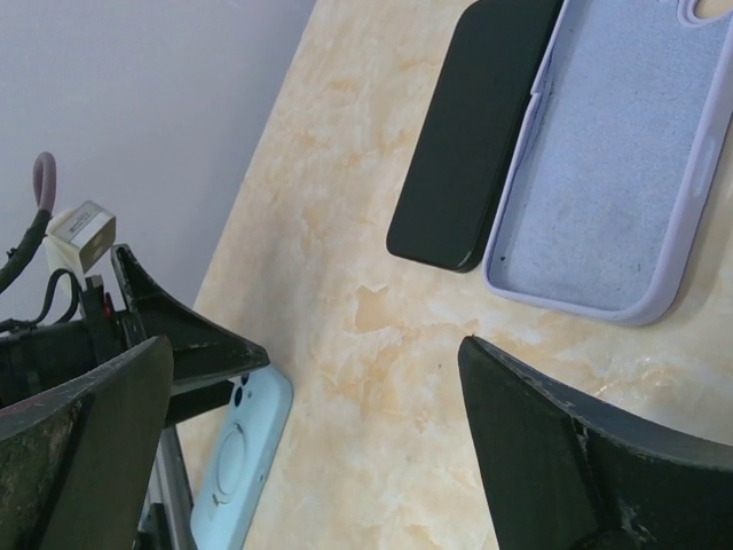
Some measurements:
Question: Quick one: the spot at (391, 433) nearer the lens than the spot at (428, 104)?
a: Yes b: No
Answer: a: Yes

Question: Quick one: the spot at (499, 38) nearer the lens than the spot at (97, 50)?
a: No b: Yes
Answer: b: Yes

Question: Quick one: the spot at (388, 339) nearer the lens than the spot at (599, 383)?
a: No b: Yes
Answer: a: No

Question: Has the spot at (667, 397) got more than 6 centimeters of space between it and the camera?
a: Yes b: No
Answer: a: Yes

